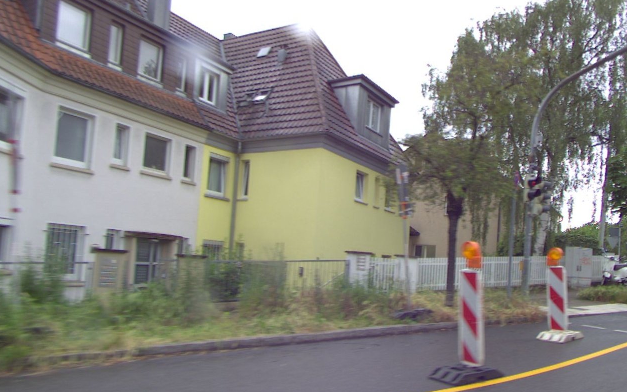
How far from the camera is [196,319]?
8.32 metres

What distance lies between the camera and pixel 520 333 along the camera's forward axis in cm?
787

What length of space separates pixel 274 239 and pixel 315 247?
1.61m

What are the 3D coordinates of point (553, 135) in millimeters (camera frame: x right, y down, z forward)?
(7619, -1857, 15392)

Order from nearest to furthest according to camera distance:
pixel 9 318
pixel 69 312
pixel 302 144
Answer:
pixel 9 318 → pixel 69 312 → pixel 302 144

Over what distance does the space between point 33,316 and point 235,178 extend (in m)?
12.4

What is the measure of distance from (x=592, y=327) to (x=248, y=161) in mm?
13183

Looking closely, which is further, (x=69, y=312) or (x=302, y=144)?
(x=302, y=144)

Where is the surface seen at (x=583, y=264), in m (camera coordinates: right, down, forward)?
(9.90, 2.39, 17.37)

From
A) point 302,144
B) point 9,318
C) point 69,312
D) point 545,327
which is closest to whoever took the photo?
point 9,318

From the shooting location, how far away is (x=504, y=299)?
32.9 feet

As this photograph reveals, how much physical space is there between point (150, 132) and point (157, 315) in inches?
361

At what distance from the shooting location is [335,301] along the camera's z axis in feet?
29.7

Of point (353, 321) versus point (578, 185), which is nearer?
point (353, 321)

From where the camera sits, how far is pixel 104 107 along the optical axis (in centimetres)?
1455

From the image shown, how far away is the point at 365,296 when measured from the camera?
938 cm

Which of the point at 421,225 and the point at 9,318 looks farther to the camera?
the point at 421,225

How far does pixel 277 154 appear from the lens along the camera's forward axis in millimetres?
17795

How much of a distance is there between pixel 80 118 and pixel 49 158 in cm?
154

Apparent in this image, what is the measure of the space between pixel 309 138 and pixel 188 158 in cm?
418

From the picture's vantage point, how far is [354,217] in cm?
1882

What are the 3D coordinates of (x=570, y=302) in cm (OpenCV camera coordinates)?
(627, 248, 1150)

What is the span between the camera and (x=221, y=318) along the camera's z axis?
29.2ft
